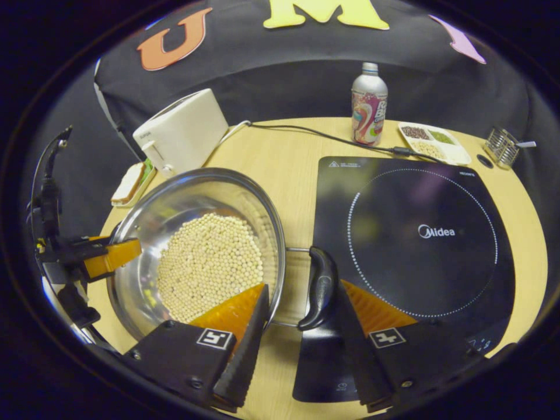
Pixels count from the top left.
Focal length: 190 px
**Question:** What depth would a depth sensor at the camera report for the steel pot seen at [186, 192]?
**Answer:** 24.0 cm

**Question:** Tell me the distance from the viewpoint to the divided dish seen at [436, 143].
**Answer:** 27.8 cm

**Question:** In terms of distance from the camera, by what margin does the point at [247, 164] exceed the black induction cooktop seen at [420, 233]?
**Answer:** 20.9 cm

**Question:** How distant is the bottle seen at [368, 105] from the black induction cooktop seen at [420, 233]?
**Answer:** 25.3 cm

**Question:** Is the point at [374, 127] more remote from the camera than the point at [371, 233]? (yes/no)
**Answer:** yes

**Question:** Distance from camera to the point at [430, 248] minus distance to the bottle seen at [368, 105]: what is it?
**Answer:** -10.9 cm

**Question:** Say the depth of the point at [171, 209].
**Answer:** 24.8 cm

